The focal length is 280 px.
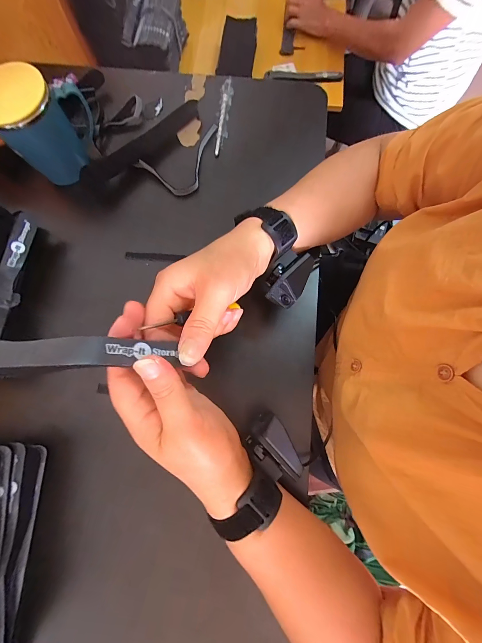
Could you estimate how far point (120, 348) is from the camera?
190mm

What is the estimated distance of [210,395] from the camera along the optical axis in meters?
0.547

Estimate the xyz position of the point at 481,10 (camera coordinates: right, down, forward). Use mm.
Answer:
(472, -609, 548)

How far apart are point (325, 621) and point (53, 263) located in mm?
480

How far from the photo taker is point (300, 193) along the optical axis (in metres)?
0.295

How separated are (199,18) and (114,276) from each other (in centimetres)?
97.4

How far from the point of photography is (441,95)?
71.8cm

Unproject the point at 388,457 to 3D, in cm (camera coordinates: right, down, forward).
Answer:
(11.7, 10.7, 22.0)

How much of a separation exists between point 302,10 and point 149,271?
84.3 cm

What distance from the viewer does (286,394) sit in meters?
0.554

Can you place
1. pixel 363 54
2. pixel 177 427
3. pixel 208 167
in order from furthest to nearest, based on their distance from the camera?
1. pixel 363 54
2. pixel 208 167
3. pixel 177 427

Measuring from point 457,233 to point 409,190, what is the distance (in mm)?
93

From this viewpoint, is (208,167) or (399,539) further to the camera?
(208,167)

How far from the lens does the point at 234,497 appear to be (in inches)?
8.48

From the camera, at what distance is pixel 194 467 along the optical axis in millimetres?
199

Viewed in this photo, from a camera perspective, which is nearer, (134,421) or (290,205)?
(134,421)

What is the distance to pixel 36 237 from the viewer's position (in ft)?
1.254

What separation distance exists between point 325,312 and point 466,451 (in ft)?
1.274

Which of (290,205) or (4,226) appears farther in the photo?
(4,226)

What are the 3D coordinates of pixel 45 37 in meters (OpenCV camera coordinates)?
(-0.348, -0.504, 0.496)

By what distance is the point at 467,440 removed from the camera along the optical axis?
18.3 cm

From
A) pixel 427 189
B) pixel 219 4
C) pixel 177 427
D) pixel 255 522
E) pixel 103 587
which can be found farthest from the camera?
pixel 219 4

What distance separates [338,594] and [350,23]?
41.34 inches
